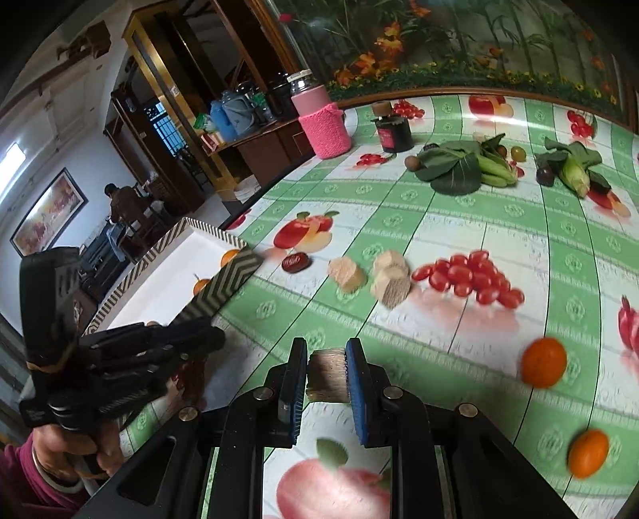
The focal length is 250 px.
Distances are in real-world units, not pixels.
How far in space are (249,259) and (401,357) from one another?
194 millimetres

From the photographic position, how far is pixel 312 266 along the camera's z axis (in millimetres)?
253

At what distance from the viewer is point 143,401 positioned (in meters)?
0.098

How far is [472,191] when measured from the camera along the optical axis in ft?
0.763

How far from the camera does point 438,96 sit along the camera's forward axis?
0.345 metres

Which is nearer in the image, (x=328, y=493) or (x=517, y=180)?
(x=328, y=493)

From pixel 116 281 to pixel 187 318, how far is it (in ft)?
14.634

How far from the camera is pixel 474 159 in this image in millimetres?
211

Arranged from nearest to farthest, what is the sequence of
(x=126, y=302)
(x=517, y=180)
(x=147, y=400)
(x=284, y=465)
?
(x=147, y=400)
(x=284, y=465)
(x=517, y=180)
(x=126, y=302)

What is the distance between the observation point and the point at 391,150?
0.364m

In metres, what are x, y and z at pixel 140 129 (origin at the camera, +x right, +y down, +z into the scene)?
(-2.543, -2.170, 2.241)

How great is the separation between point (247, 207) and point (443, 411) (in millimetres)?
427

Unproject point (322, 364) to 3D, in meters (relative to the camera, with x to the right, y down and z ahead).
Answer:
(0.000, 0.040, 0.119)

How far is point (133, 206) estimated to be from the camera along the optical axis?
2.321 metres

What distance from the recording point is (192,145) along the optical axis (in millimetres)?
1793

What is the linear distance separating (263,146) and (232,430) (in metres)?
1.623

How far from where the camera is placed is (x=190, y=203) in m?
3.239

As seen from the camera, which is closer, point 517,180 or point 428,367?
point 428,367

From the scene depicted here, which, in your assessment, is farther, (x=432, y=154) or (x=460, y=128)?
(x=460, y=128)

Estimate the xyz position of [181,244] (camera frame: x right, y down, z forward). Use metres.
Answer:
(-0.258, -0.073, 0.398)

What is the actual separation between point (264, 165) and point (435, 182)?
151.9 centimetres

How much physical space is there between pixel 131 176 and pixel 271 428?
5279mm

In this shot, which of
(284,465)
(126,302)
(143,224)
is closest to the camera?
(284,465)
